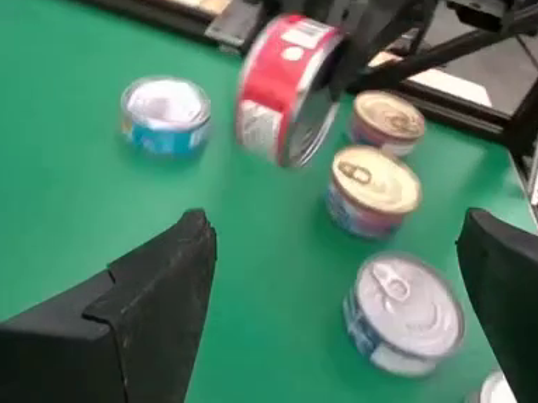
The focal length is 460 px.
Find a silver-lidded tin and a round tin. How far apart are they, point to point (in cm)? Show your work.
Silver-lidded tin: at (403, 316), depth ≈ 32.2 cm
Round tin: at (287, 106), depth ≈ 21.8 cm
Difference in the image plane ≈ 16.1 cm
Depth difference = 32.2 - 21.8 = 10.4 cm
Total distance = sqrt(difference in the image plane^2 + depth difference^2) = sqrt(16.1^2 + 10.4^2) = 19.2 cm
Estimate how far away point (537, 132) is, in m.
0.61
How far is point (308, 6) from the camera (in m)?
0.27
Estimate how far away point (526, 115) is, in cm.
60.7
